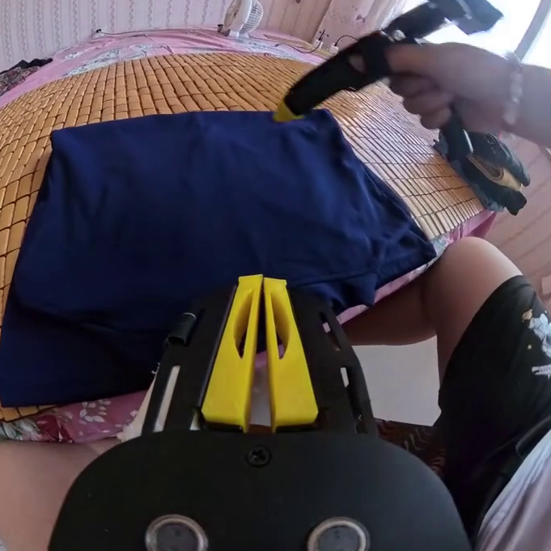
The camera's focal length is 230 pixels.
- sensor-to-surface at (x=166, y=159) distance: 29.3 centimeters.
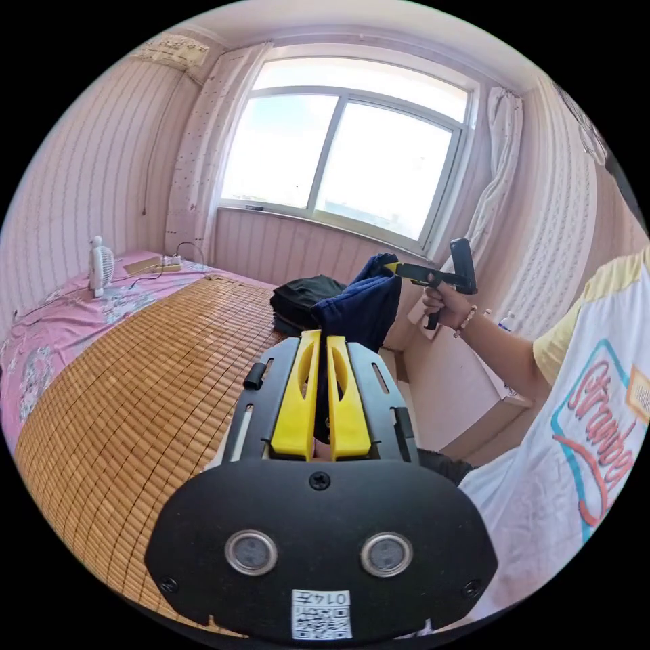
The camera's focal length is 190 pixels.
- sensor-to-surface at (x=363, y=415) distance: 7.2 centimeters.
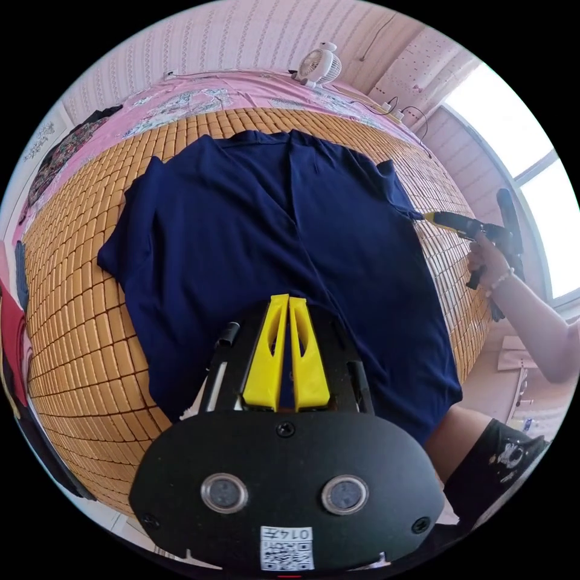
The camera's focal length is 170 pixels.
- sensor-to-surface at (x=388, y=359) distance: 26.5 centimeters.
